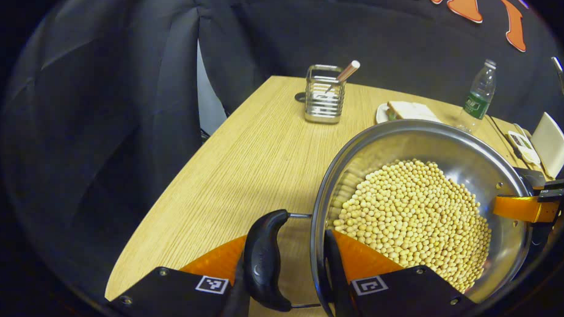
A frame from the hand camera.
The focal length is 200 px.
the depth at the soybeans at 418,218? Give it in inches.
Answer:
I'd estimate 6.6 inches.
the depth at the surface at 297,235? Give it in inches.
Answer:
I'd estimate 8.8 inches.
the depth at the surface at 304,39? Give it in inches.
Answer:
I'd estimate 22.1 inches.
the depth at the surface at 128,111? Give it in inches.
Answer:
I'd estimate 18.9 inches.
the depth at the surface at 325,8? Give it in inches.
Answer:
I'd estimate 17.2 inches.
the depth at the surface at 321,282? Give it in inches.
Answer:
I'd estimate 3.3 inches.
